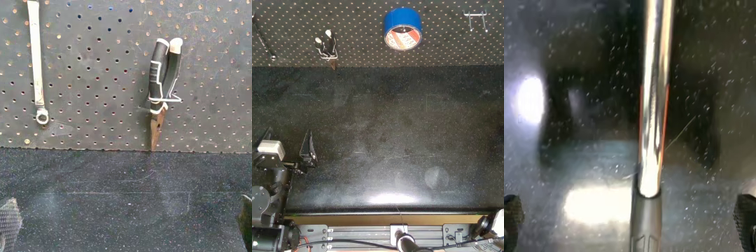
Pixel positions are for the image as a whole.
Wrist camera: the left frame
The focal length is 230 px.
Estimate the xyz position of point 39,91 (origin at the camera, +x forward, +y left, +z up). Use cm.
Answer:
(31.5, 12.1, 4.8)

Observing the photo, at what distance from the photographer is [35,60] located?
296mm

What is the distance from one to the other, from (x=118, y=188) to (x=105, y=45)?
191mm

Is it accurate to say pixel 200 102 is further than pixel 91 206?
Yes

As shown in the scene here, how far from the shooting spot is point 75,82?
31.8 cm

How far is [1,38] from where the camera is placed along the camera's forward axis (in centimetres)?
28.3

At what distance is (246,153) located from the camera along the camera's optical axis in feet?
1.33

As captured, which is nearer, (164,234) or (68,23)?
(164,234)

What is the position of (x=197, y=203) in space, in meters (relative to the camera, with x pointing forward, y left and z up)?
(0.296, -0.093, -0.101)

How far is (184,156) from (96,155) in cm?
14.7

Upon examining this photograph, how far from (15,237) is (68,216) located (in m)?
0.19

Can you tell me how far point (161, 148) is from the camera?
15.02 inches

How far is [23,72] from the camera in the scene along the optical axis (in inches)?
11.96

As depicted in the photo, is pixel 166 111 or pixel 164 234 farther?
pixel 166 111

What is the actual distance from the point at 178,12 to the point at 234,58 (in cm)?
10.9

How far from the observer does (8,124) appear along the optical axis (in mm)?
333

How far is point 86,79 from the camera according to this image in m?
0.32
